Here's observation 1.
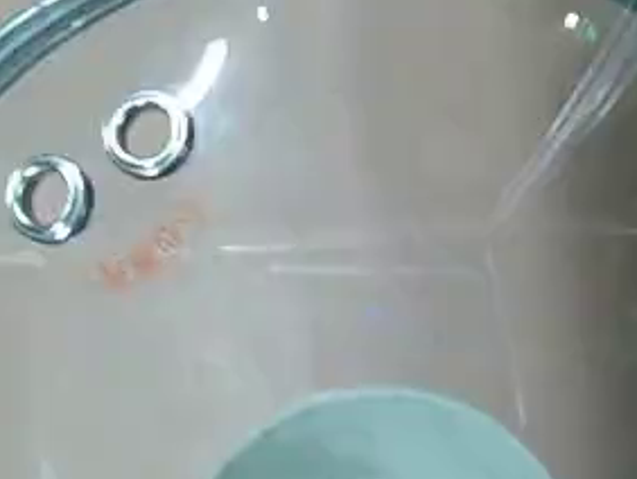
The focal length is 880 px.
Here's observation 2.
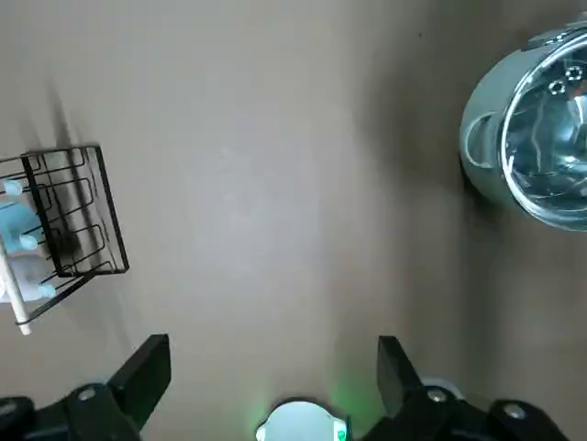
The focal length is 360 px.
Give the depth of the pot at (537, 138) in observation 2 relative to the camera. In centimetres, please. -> 52.0 cm
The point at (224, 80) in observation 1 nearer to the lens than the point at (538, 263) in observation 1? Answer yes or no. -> yes
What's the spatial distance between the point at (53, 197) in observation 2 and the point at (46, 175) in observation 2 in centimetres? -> 3.9 cm
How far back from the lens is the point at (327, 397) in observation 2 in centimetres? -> 71.1 cm
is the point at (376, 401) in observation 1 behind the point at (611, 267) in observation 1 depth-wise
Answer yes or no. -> no
